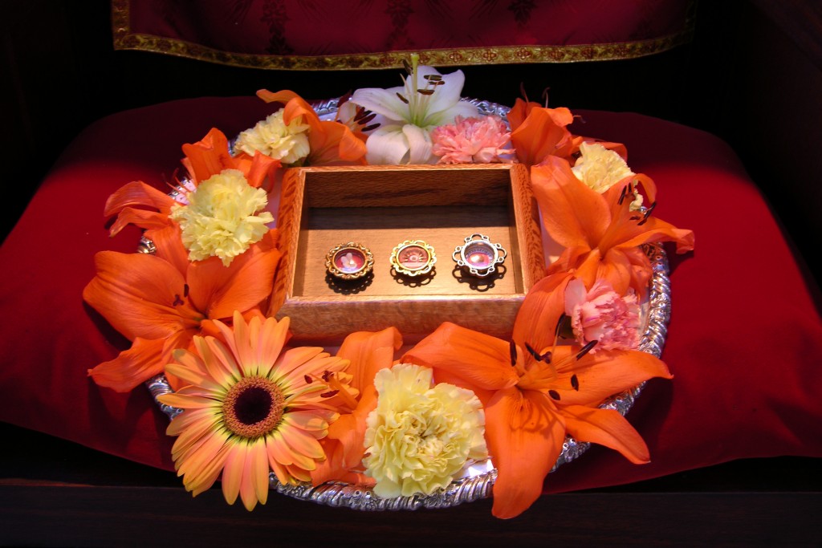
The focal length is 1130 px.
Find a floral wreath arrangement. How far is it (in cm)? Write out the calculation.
Pixel: (367, 379)
Opposite edges: (91, 306), (691, 248)
Apparent size = √((691 - 91)² + (306 - 248)²) = 603 px
Actual size ≈ 34.7 cm
Distance = focal length · actual size / apparent size = 1130 · 34.7 / 603 = 65.0 cm
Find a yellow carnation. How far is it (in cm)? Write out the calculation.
Pixel: (421, 432)
Opposite edges: (401, 494), (431, 370)
Apparent size = √((431 - 401)² + (494 - 370)²) = 128 px
Actual size ≈ 6.9 cm
Distance = focal length · actual size / apparent size = 1130 · 6.9 / 128 = 60.9 cm
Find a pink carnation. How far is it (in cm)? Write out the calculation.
Pixel: (473, 141)
Opposite edges: (433, 142), (510, 140)
Apparent size = √((510 - 433)² + (142 - 140)²) = 77 px
Actual size ≈ 5.1 cm
Distance = focal length · actual size / apparent size = 1130 · 5.1 / 77 = 74.8 cm
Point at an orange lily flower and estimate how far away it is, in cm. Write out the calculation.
Pixel: (538, 391)
Opposite edges: (432, 334), (646, 450)
Apparent size = √((646 - 432)² + (450 - 334)²) = 243 px
Actual size ≈ 13.7 cm
Distance = focal length · actual size / apparent size = 1130 · 13.7 / 243 = 63.7 cm
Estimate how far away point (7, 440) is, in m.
0.72
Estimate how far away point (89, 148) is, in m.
0.82
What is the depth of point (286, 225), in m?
0.71
